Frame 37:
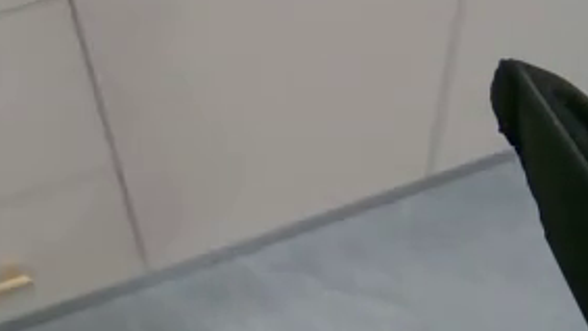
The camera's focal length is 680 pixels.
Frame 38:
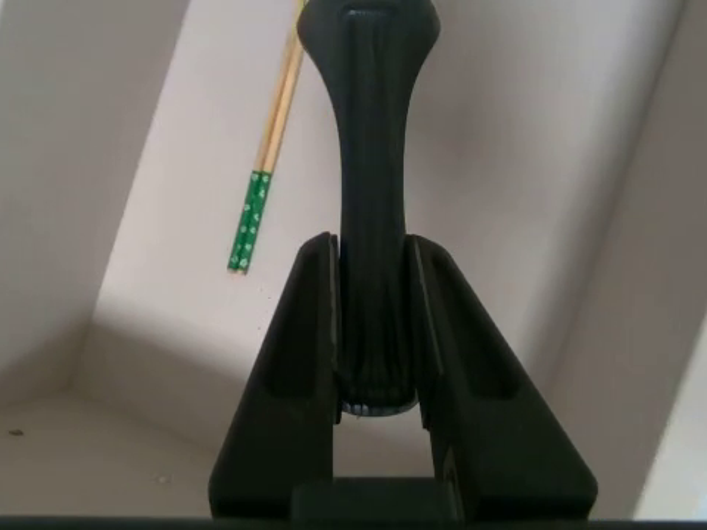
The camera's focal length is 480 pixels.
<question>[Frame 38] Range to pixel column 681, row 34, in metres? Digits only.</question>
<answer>0.304</answer>
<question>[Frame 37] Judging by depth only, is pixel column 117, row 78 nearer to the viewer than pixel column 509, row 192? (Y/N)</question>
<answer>Y</answer>
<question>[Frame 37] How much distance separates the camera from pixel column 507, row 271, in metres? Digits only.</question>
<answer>1.069</answer>
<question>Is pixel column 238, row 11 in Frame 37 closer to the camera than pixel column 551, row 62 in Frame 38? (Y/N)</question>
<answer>N</answer>
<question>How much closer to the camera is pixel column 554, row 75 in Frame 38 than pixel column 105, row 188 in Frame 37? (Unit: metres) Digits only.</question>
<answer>0.478</answer>
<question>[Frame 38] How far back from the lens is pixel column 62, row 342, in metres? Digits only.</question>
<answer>0.341</answer>
